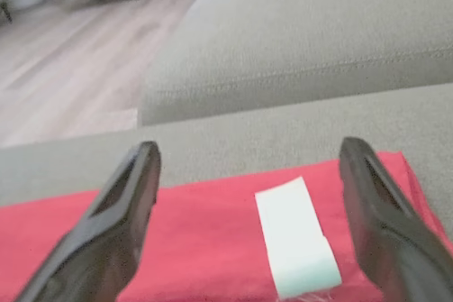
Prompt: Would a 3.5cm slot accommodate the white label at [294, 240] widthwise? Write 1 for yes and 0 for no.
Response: 1

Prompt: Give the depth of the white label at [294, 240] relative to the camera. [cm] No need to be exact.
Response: roughly 19cm

